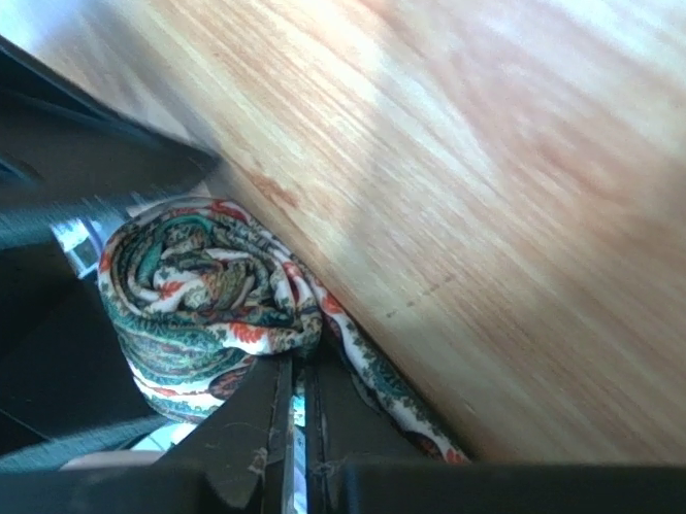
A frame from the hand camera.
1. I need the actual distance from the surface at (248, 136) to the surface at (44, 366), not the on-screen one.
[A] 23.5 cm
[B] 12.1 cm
B
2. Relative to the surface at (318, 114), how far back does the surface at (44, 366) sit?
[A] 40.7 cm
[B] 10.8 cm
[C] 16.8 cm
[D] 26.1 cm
B
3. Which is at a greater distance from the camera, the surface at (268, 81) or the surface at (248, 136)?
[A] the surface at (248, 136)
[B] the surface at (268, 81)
A
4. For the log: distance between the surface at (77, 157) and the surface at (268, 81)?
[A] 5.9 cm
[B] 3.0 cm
A
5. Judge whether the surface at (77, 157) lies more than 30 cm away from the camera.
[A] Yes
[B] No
B
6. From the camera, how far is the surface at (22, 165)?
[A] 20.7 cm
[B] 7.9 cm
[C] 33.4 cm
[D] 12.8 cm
D
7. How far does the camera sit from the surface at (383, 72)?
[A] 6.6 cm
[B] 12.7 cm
A
